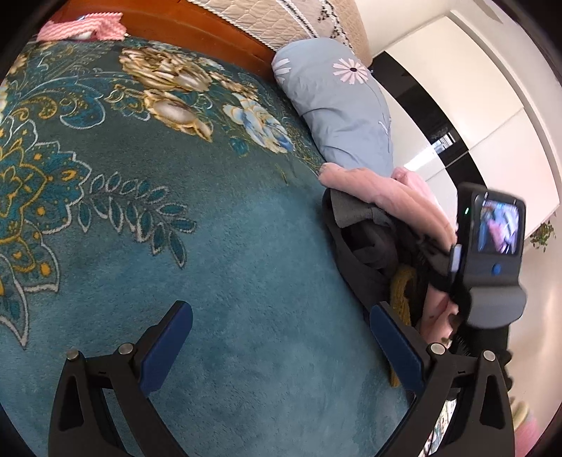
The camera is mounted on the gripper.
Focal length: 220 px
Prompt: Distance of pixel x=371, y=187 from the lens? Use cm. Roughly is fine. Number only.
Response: 26

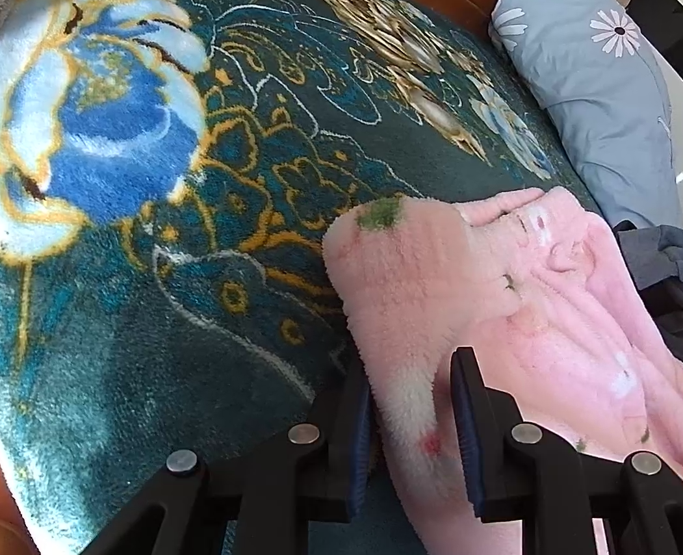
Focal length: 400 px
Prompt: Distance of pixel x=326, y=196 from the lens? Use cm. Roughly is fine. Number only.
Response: 17

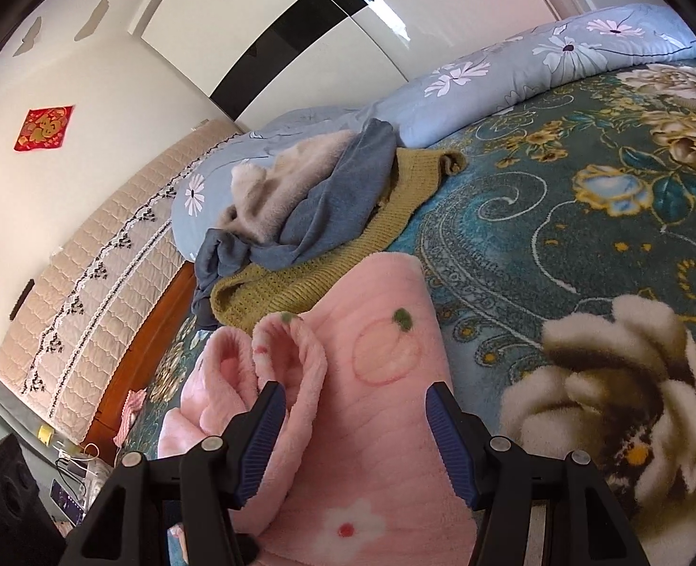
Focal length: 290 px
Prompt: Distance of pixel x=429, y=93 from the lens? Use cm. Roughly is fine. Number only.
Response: 54

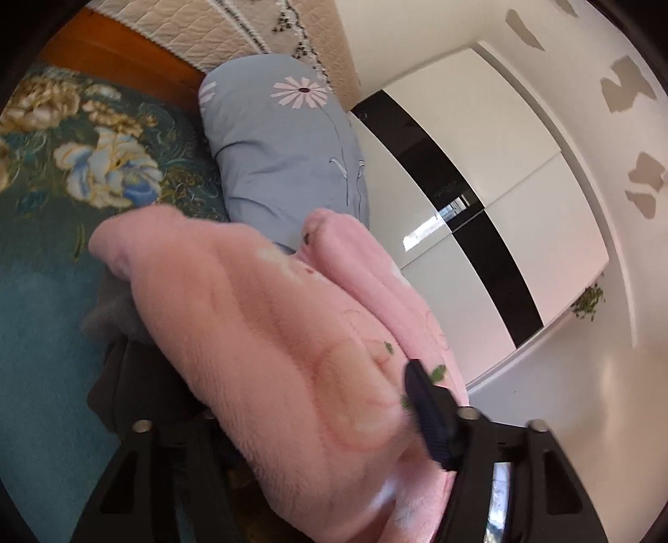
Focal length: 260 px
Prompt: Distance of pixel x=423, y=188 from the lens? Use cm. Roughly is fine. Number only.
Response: 146

